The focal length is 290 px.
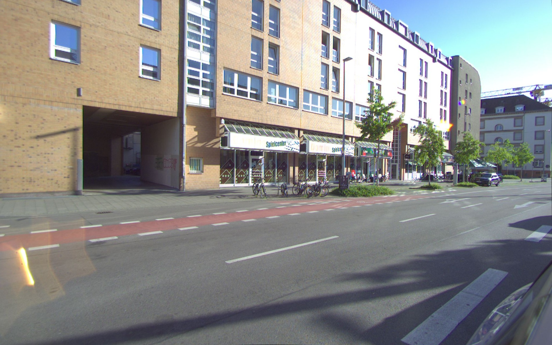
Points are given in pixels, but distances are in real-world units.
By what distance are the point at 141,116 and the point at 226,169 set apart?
6408 mm

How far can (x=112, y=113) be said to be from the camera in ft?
56.2

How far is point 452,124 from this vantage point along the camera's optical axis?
4667cm

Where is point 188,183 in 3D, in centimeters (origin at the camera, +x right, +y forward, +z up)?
(-539, 1839, -87)

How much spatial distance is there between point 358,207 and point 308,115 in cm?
1393

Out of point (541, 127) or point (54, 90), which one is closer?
point (54, 90)

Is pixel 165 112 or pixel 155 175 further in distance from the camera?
pixel 155 175

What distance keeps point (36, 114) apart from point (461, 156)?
38015 mm

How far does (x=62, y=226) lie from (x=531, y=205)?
17.8m

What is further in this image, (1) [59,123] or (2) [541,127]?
(2) [541,127]

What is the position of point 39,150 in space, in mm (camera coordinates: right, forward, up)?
(-10668, 13070, 832)

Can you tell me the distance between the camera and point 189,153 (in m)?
18.4

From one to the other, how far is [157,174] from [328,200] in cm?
1263

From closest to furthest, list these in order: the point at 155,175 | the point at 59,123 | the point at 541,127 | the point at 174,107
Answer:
the point at 59,123
the point at 174,107
the point at 155,175
the point at 541,127

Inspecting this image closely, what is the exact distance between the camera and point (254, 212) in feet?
33.6

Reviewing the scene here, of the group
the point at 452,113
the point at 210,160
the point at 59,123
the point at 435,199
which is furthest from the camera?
the point at 452,113

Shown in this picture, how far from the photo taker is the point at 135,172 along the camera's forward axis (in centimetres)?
3243

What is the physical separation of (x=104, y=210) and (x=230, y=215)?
16.4 ft

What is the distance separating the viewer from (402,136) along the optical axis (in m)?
37.4

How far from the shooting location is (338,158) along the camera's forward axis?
28.9 m

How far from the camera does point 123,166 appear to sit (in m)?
35.7

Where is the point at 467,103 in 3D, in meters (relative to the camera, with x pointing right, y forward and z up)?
(33.67, 49.26, 10.95)

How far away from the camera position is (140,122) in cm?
2083
